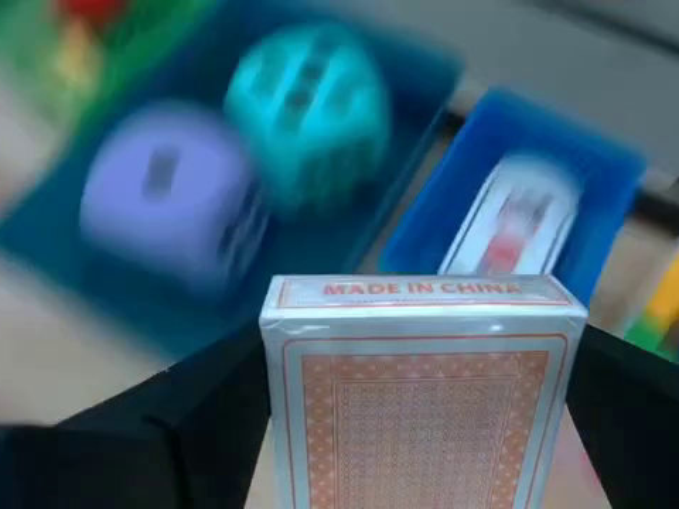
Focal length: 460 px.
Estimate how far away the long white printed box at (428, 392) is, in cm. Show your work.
True size ≈ 6.3 cm
Edges: (270, 392), (565, 392)
Size in the image = 565 - 270 = 295 px
Depth = focal length × true size / size in the image = 460 × 6.3 / 295 = 9.8 cm
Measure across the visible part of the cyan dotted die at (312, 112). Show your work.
True size ≈ 10.9 cm
Edges: (273, 34), (352, 191)
Size in the image = √((352 - 273)² + (191 - 34)²) = 176 px
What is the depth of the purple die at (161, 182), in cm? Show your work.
True size ≈ 9.9 cm
Edges: (99, 154), (263, 229)
Size in the image = √((263 - 99)² + (229 - 154)²) = 180 px
Depth = focal length × true size / size in the image = 460 × 9.9 / 180 = 25.3 cm
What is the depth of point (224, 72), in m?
0.347
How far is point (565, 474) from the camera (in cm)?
26.7
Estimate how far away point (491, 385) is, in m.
0.098
